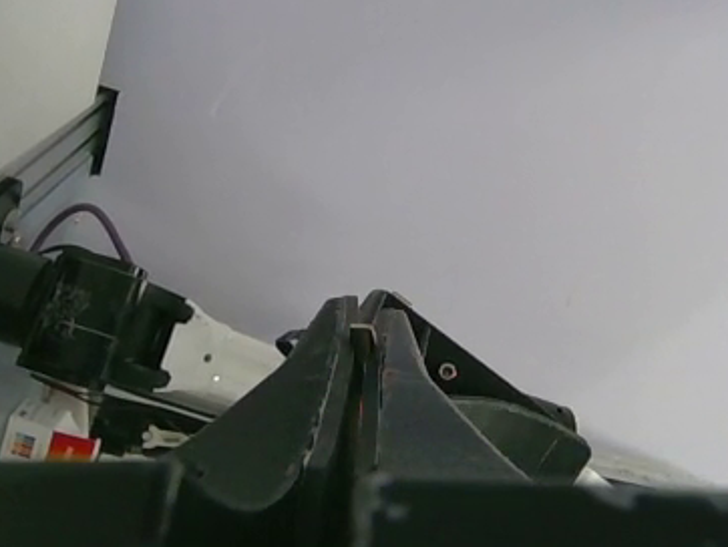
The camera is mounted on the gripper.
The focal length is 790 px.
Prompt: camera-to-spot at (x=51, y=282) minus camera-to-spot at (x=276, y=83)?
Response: -26.4 cm.

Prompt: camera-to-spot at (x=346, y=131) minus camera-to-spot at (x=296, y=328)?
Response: -12.3 cm.

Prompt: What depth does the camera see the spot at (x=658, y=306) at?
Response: 89.3 cm.

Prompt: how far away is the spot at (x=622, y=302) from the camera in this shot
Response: 89.2 cm.

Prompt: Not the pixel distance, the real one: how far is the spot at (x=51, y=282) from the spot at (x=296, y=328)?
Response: 43.1 cm.

